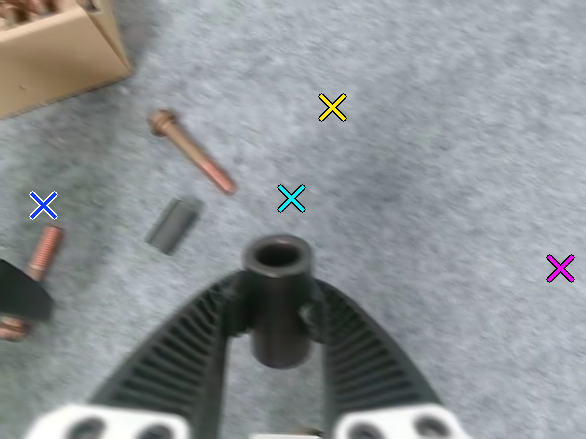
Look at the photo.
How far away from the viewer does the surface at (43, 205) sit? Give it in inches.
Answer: I'd say 11.2 in.
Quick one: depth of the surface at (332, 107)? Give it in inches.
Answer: Close to 11.8 in.
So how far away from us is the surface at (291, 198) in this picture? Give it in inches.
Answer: Roughly 11.3 in.
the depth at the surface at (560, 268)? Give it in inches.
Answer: Looks like 11.0 in.
